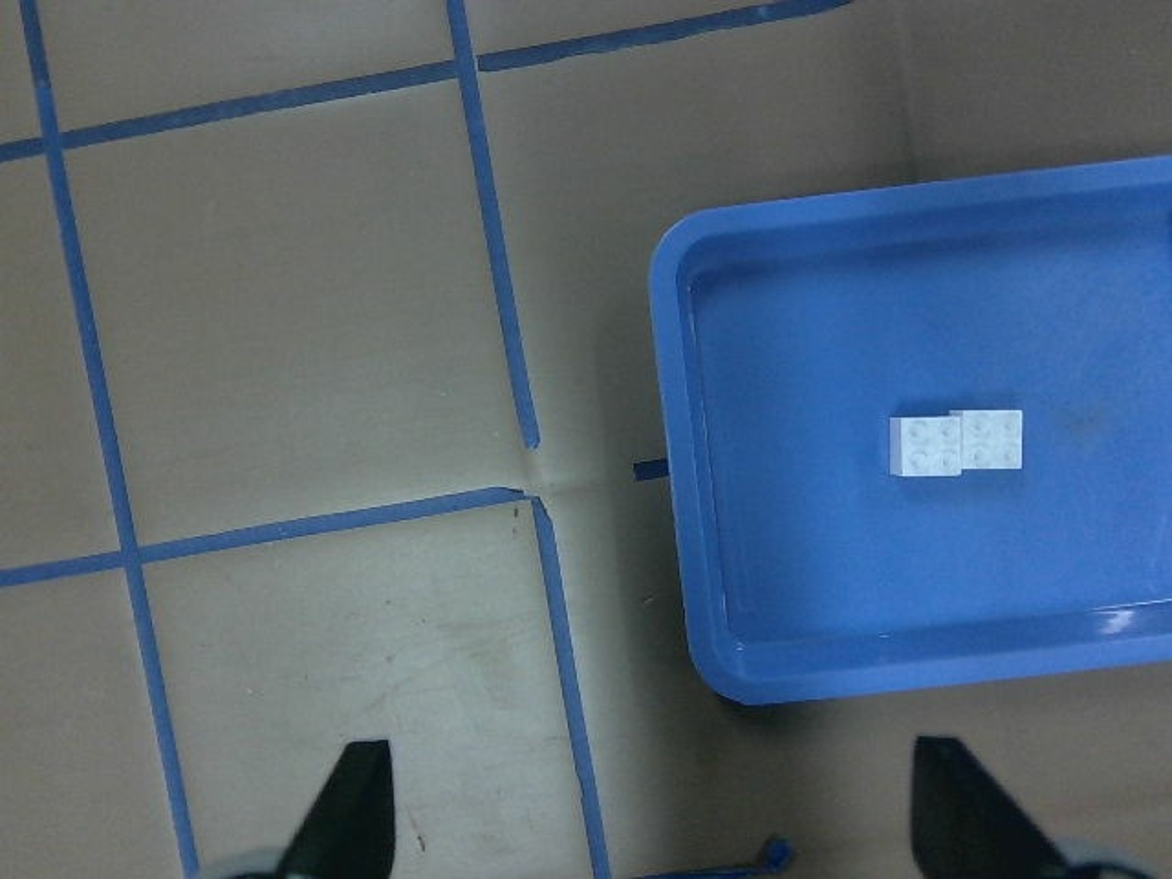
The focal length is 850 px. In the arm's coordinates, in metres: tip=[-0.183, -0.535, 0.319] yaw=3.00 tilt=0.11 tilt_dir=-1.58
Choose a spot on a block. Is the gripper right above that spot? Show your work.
Block: pixel (925, 444)
Where the gripper would land: (626, 538)
Offset right in the image ≈ 0.162 m
Offset up in the image ≈ 0.051 m
Image right, in the arm's axes = (cos(yaw), sin(yaw)) = (cos(3.00), sin(3.00)) = (-0.990, 0.141)
Image up, in the arm's axes = (-sin(yaw), cos(yaw)) = (-0.141, -0.990)
Move = offset right × image right + offset up × image up = 0.162 × (-0.990, 0.141) + 0.051 × (-0.141, -0.990) = (-0.168, -0.028) m
Target = tip + move = (-0.183, -0.535) + (-0.168, -0.028) = (-0.351, -0.563) m
Distance to move = √((-0.168)² + (-0.028)²) = 0.170 m
Lined up (within 0.02 m)? 0.170 ≥ 0.02, so no
